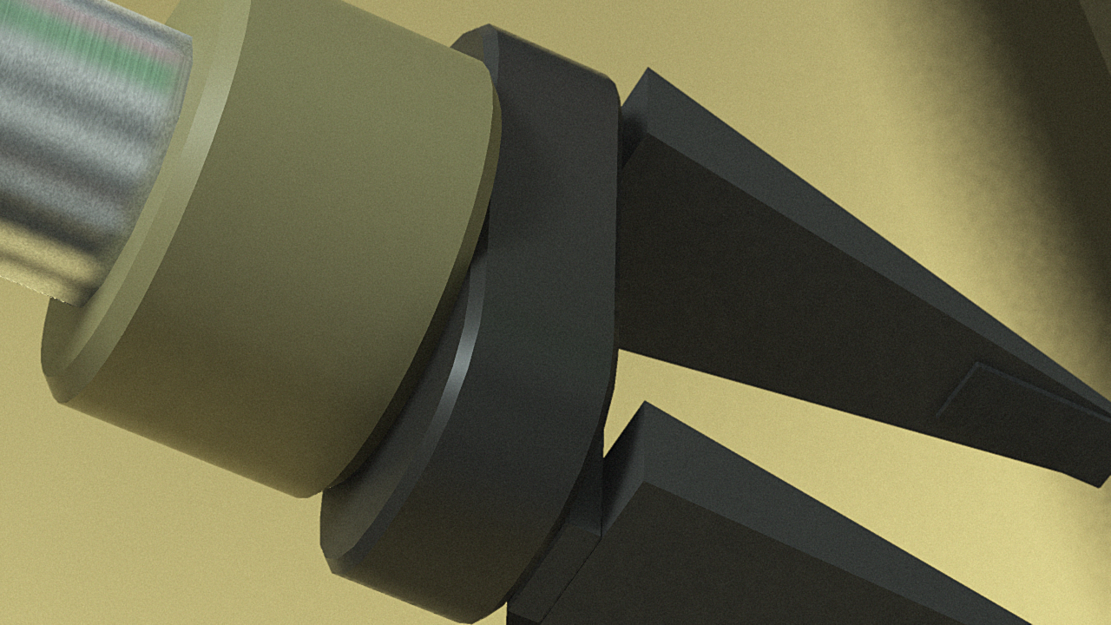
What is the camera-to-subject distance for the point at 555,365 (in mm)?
593

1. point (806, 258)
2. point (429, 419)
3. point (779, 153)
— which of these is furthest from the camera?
point (779, 153)

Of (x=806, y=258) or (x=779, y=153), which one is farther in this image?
(x=779, y=153)

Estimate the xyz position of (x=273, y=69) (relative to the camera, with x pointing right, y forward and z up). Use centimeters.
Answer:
(-4.1, 59.4, 3.5)

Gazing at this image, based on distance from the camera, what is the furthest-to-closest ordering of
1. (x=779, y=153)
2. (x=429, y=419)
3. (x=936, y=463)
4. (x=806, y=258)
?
(x=779, y=153), (x=936, y=463), (x=806, y=258), (x=429, y=419)

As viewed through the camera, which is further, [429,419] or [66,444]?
[66,444]

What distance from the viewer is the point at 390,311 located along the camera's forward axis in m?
0.595

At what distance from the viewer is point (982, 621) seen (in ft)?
2.037

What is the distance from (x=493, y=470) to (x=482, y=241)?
0.036 meters

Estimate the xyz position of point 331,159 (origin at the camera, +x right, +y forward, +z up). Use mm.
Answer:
(-32, 593, 22)

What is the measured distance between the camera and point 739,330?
2.227ft

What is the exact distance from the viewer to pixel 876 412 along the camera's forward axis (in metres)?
0.689

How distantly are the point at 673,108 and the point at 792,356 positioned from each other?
1.90 inches

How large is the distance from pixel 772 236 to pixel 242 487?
0.595 feet

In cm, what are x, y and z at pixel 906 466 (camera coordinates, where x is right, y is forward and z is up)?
(6.9, 81.5, -3.0)

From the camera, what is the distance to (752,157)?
0.669 metres

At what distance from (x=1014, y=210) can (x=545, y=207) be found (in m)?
0.260

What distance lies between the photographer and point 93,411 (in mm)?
612

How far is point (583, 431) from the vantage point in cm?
59.2

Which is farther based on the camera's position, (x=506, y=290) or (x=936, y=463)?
(x=936, y=463)

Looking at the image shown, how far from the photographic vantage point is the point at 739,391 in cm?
82.7

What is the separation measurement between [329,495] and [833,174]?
0.264m

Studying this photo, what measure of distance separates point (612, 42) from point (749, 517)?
0.995 ft
